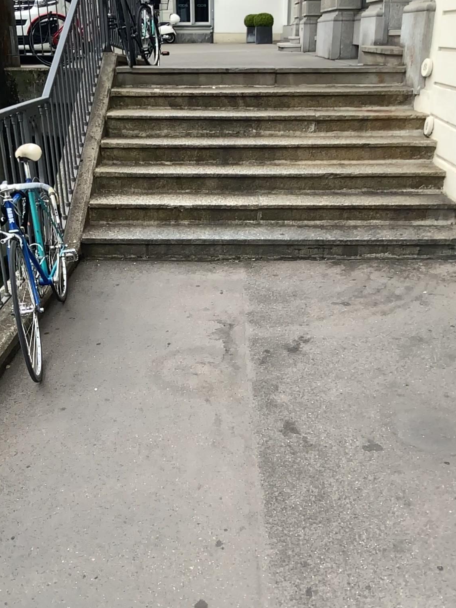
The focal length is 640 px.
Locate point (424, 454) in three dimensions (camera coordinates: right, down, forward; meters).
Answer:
(0.78, 0.60, 2.53)

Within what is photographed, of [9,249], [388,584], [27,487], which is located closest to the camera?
[388,584]

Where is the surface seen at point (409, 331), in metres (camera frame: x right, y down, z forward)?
(1.00, 0.15, 3.55)

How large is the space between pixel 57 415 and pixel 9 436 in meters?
0.23

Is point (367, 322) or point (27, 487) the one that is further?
point (367, 322)

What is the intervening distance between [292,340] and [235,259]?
1.35m

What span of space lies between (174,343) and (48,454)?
1.10 metres

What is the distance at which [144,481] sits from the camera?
7.82 ft

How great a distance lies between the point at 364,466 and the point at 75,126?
3.35 meters

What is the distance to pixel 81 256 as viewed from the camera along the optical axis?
15.7 feet

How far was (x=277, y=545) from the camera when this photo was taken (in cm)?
210

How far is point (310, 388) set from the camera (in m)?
3.01

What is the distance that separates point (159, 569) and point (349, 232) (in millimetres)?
3432

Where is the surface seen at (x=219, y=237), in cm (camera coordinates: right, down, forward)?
(-6, -50, 482)

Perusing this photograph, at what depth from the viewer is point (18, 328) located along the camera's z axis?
10.7ft

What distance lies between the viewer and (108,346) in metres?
3.42

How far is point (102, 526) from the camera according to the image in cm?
216

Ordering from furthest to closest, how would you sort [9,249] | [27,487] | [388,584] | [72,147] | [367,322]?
[72,147], [367,322], [9,249], [27,487], [388,584]

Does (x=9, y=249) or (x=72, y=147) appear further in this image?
(x=72, y=147)

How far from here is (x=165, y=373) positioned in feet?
10.3

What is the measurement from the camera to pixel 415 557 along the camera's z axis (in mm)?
2043

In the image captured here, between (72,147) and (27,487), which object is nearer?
(27,487)

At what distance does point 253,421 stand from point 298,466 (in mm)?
355
